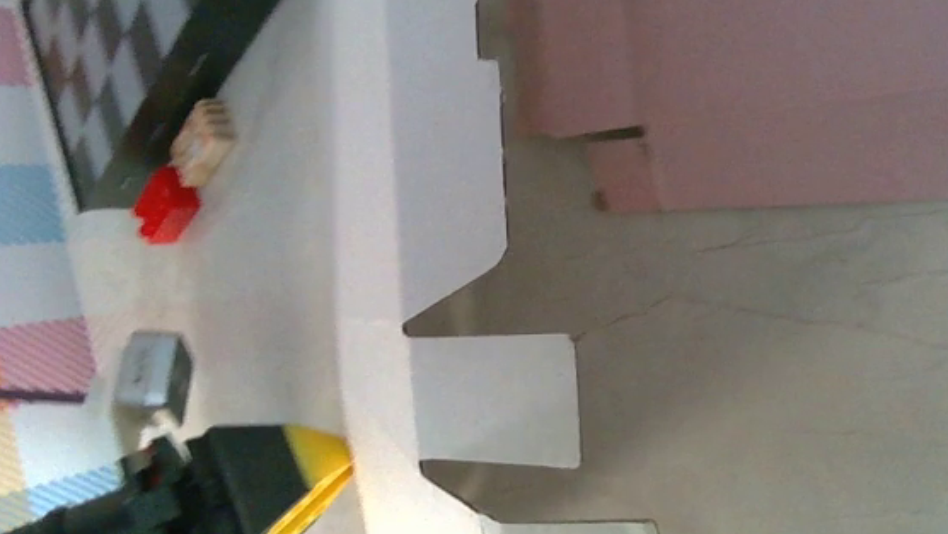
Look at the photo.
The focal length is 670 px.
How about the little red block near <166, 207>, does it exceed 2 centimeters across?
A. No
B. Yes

B. Yes

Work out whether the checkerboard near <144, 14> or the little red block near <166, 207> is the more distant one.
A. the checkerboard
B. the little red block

B. the little red block

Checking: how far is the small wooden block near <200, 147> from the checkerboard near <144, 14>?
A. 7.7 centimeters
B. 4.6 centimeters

A. 7.7 centimeters

